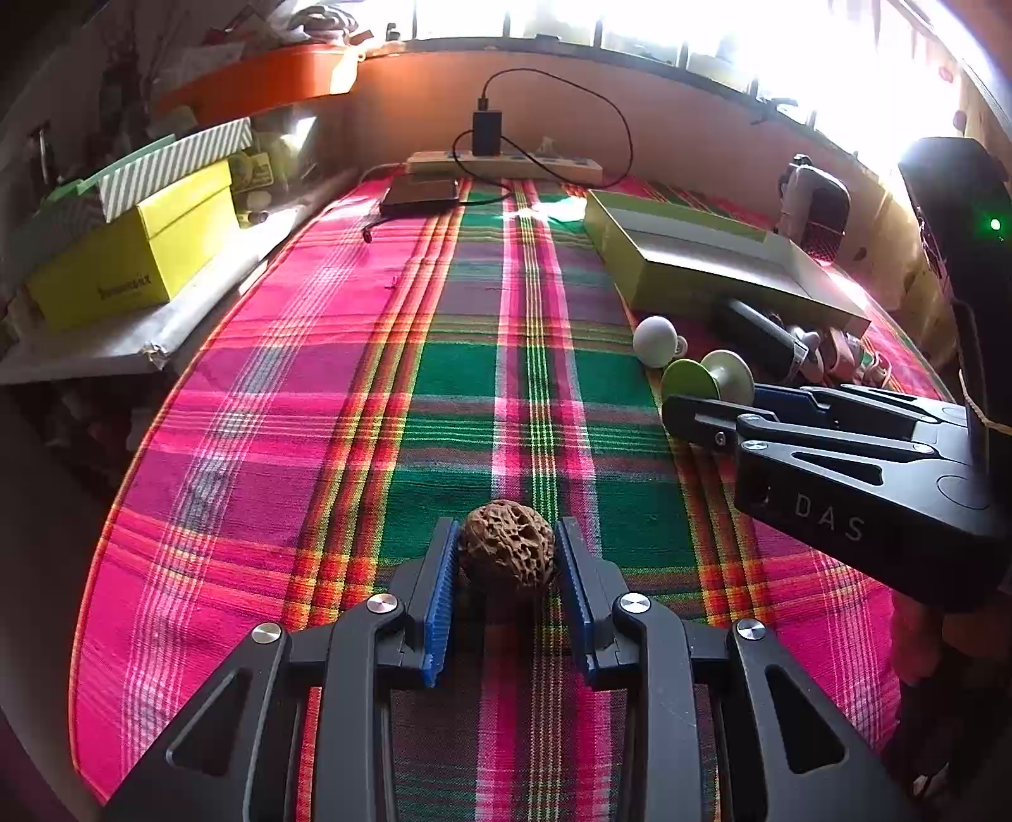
The wrinkly walnut: how wide? Tell me briefly.
It's about 2.7 centimeters across.
Tell me which of the box seen at (687, 243) and the wrinkly walnut sits nearer to the lens. Tell me briefly.
The wrinkly walnut sits closer.
Next, the distance between the box seen at (687, 243) and the wrinkly walnut seen at (507, 543). Tell me briefly.
I'd say 34.0 centimeters.
